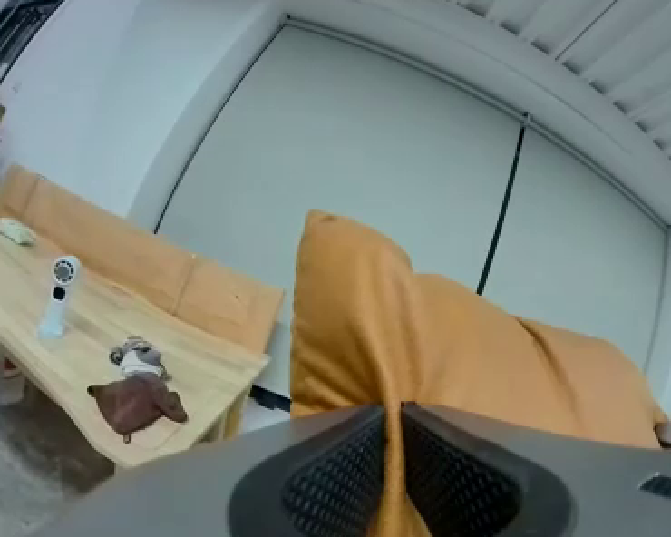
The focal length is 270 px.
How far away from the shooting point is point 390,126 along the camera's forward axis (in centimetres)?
142.2

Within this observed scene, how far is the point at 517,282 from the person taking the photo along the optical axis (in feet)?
4.35

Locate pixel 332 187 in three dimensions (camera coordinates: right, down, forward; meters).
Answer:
(-0.021, -0.416, 1.393)

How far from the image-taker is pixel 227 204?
1396 mm

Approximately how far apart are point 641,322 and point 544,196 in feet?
4.34

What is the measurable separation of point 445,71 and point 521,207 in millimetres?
1005

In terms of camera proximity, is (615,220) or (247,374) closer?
(247,374)

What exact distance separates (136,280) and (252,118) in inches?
40.01

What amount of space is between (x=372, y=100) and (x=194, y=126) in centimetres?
99.2

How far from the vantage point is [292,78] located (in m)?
1.47

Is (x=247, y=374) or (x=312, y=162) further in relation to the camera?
(x=312, y=162)

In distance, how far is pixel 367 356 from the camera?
110 mm

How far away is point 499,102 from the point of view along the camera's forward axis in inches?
55.42

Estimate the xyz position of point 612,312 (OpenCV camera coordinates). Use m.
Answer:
(1.872, 0.314, 1.288)

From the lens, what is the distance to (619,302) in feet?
4.24

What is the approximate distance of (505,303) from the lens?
131.7 cm

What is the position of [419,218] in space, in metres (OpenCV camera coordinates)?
(0.434, -0.264, 1.368)

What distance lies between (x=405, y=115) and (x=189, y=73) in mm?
1216

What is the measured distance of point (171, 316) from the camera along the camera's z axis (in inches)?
42.05

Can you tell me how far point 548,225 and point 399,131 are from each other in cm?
107.8
